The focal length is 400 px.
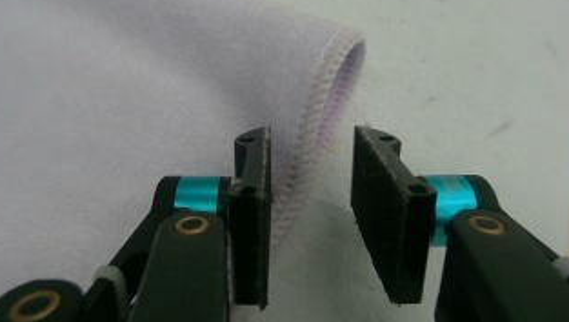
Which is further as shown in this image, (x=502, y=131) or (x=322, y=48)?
(x=502, y=131)

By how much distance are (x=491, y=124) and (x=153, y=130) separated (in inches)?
4.08

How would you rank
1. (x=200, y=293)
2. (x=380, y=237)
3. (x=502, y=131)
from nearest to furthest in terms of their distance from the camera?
(x=200, y=293)
(x=380, y=237)
(x=502, y=131)

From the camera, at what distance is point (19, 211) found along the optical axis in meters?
0.11

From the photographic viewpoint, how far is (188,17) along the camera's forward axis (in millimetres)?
116

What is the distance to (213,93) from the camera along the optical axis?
11.2cm

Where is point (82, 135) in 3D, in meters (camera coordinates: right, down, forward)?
(-0.056, -0.007, 0.108)

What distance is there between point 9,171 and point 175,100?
49 mm

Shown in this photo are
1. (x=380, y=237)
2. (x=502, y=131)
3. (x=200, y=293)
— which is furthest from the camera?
(x=502, y=131)

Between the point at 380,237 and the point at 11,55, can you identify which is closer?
the point at 380,237

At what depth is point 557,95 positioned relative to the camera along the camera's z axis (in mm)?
132

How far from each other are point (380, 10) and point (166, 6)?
0.257ft

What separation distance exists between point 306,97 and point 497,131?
2.72 inches

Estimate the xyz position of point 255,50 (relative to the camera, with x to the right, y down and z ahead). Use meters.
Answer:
(-0.008, -0.030, 0.105)

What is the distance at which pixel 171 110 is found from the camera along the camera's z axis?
111 mm

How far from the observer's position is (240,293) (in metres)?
0.07

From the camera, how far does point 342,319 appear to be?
101 millimetres

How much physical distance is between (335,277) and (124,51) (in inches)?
3.69

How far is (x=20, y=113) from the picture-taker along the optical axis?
0.11 meters

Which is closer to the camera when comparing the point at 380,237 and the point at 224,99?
the point at 380,237

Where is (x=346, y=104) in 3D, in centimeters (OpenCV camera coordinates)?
(1.9, -1.8, 12.5)

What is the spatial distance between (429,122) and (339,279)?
5.8 cm

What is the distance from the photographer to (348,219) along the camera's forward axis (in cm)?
11.2
